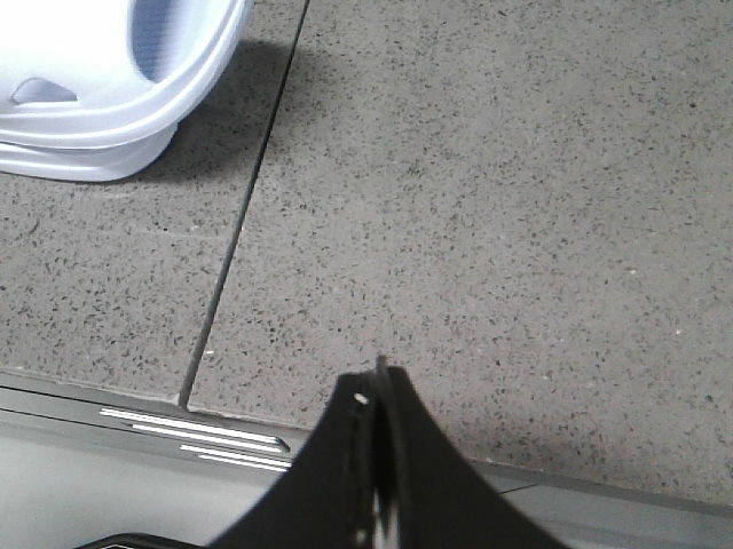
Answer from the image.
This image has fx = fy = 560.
Input: At what distance from the camera does the spot at [194, 265] appear (cm)?
Output: 29 cm
Input: Estimate the camera's range to the spot at [26, 363]. In cm, please.
Output: 26 cm
Input: How far away from the viewer does the spot at [529, 249] sit (cm)?
Output: 29 cm
Input: How far into the scene is the spot at [352, 511], counting from the camera (cm)?
Output: 7 cm
Input: Judge whether the spot at [281, 66] lies more than 60 cm away from the camera.
Output: no
Input: Report the depth value at the spot at [669, 176]. In cm, please.
Output: 31 cm
